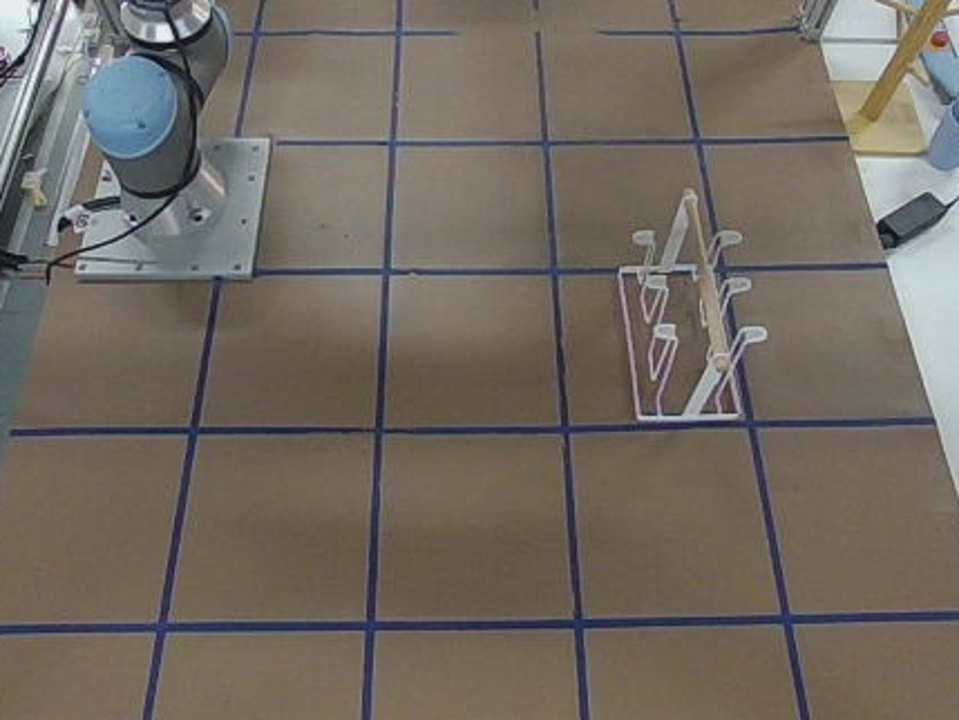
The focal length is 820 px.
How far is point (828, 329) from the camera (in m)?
1.125
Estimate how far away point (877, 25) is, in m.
1.525
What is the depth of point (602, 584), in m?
0.964
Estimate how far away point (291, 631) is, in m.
0.940
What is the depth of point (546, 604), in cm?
95.2
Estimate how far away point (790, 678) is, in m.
0.911
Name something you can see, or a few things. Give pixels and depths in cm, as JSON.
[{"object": "wooden mug tree stand", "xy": [884, 115], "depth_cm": 139.8}, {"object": "black power adapter", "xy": [915, 215], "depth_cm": 129.0}, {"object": "white wire cup rack", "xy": [685, 345], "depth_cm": 111.1}]
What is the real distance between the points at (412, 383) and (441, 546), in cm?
21.9
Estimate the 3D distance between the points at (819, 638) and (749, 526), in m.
0.139
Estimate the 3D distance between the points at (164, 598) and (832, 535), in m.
0.794
